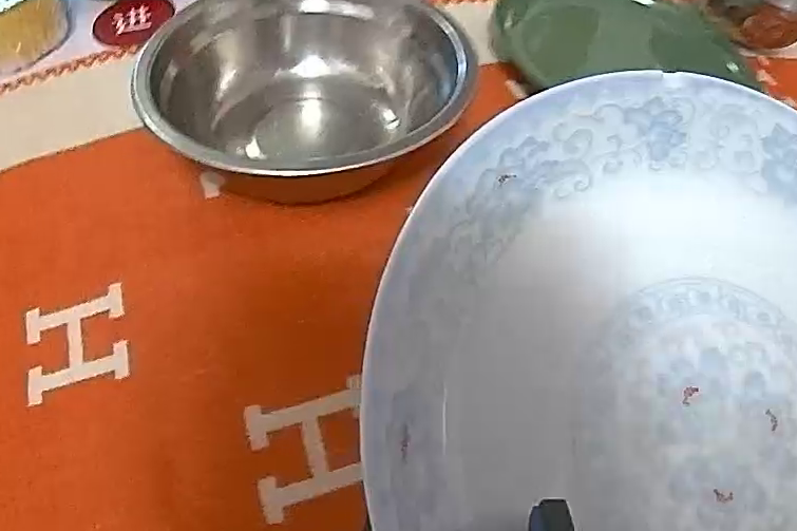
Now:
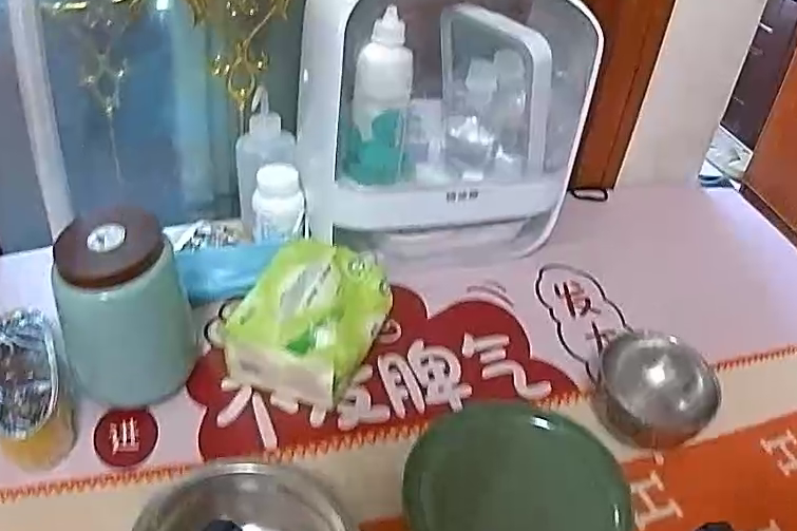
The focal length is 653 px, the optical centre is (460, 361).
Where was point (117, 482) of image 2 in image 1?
[121, 56]
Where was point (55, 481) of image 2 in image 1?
[40, 71]
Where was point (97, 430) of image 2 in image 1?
[98, 21]
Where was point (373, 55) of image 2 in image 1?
out of view
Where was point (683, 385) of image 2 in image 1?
out of view
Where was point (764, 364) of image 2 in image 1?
out of view
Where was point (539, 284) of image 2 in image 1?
out of view
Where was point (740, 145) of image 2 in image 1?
out of view
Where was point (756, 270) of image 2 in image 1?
out of view
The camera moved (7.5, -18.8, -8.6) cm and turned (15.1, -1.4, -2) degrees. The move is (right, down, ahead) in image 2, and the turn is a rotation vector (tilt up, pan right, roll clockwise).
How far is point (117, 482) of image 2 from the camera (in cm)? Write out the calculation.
In image 1: (121, 56)
Lens distortion: too large to triangulate
Depth by eye ~ 43.9 cm
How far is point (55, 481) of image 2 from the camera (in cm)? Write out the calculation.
In image 1: (40, 71)
Lens distortion: too large to triangulate
Depth by eye ~ 42.7 cm
